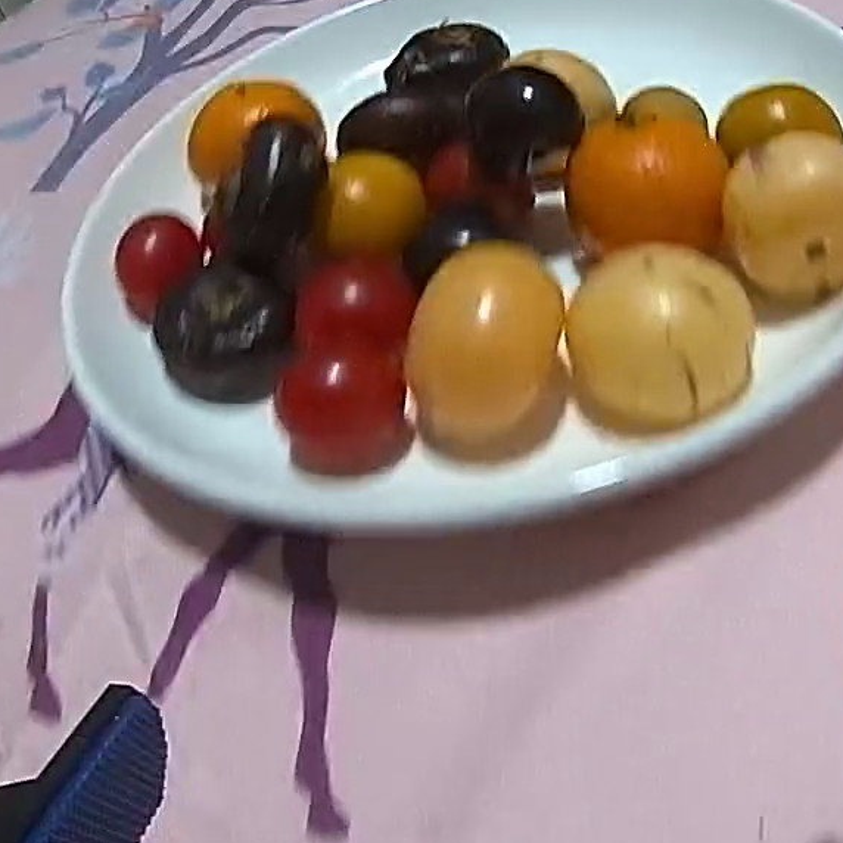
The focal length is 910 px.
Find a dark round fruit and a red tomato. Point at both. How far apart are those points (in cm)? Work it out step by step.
Dark round fruit: pixel (218, 332), depth ≈ 23.1 cm
Red tomato: pixel (161, 245), depth ≈ 25.0 cm
Difference across the image ≈ 3.9 cm
Depth difference = 25.0 - 23.1 = 1.9 cm
Distance = √(difference across the image² + depth difference²) = √(3.9² + 1.9²) = 4.3 cm
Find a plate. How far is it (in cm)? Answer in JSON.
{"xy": [694, 31], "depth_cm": 30.2}
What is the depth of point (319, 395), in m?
0.204
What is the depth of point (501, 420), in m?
0.203
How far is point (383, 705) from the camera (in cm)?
19.0
